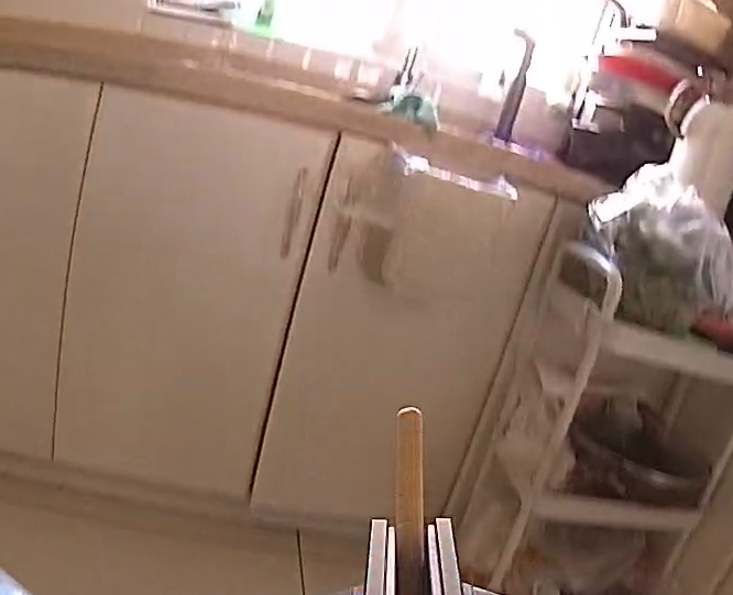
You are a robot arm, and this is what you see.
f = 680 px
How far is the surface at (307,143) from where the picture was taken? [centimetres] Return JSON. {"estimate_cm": 99.8}
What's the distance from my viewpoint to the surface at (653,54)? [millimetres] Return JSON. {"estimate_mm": 1253}
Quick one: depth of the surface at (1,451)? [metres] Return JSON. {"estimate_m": 1.095}
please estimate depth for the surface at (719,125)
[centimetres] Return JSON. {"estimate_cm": 112.4}
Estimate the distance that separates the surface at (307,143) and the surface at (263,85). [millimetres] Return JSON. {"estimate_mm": 111}
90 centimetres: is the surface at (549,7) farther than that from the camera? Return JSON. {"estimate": true}
